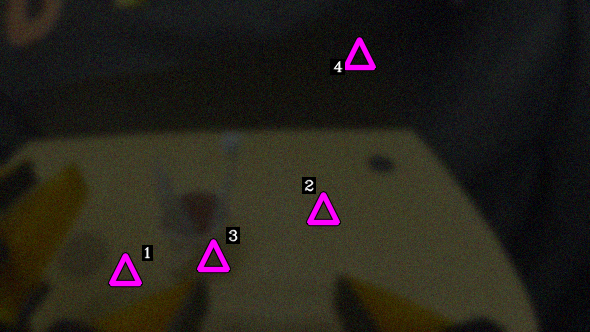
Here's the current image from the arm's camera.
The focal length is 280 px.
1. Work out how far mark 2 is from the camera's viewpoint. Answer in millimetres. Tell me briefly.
The range from the camera to mark 2 is 377mm.
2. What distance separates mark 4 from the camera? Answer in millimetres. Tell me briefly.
Mark 4 appears at a camera distance of 465mm.
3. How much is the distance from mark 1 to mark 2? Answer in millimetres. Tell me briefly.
The real-world distance between mark 1 and mark 2 is approximately 277mm.
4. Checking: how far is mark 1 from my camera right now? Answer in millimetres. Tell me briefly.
The depth of mark 1 is 263mm.
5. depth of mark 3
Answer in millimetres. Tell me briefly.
Mark 3 is at a depth of 232mm.
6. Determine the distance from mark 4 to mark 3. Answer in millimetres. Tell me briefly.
From mark 4 to mark 3 it is 446mm.
